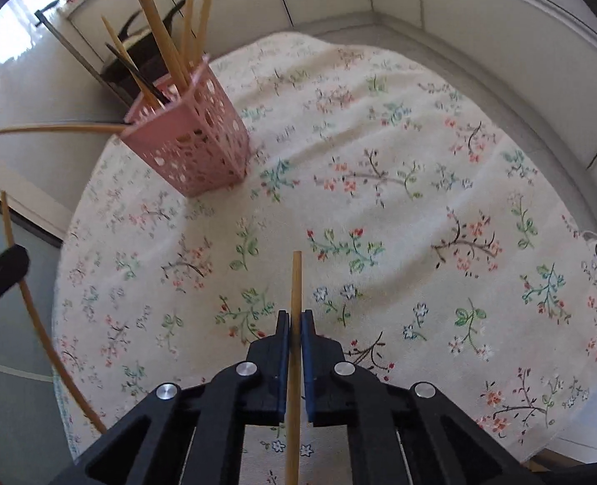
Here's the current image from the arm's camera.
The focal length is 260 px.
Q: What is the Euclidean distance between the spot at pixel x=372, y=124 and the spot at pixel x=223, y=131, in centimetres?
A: approx. 13.1 cm
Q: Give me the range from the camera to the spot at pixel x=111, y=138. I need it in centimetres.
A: approx. 41.1 cm
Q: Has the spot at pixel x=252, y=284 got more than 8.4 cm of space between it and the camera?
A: yes
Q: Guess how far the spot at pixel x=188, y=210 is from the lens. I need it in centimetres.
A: approx. 22.9 cm
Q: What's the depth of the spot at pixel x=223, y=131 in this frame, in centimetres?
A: approx. 19.3 cm
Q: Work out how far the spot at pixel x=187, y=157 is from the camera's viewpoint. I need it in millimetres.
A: approx. 189 mm
